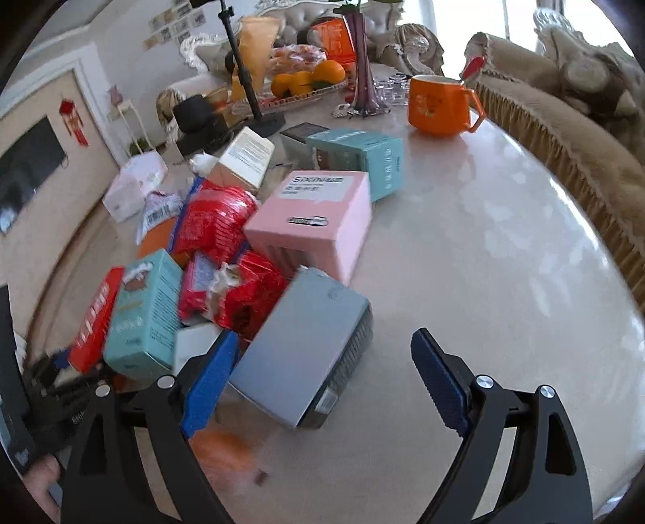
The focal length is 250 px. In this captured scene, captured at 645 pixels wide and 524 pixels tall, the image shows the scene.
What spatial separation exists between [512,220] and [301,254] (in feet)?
0.612

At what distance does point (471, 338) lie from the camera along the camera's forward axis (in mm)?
125

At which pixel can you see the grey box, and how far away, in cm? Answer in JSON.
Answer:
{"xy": [302, 351], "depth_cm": 10.0}

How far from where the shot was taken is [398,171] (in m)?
0.201

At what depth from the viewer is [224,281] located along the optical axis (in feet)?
0.455

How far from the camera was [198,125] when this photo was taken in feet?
1.390

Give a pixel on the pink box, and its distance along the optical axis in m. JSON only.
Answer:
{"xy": [315, 218], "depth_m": 0.141}

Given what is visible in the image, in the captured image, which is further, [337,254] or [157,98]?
[157,98]

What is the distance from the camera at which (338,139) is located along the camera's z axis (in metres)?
0.198

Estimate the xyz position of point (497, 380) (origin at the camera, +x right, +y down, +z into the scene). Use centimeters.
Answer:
(9.8, 6.6, 10.5)

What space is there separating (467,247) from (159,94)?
1769 millimetres

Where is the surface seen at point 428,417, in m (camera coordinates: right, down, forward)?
(0.054, 0.080, 0.104)

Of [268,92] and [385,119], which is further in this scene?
[268,92]

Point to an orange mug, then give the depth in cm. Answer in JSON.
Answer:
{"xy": [440, 105], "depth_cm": 24.1}

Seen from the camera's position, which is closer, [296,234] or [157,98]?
[296,234]

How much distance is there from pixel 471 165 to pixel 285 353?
0.902ft

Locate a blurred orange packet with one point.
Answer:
(226, 448)

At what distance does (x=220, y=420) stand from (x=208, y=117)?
1.852 ft

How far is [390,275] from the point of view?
0.165 m

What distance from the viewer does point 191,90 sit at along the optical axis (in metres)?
1.094

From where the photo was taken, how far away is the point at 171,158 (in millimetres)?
476
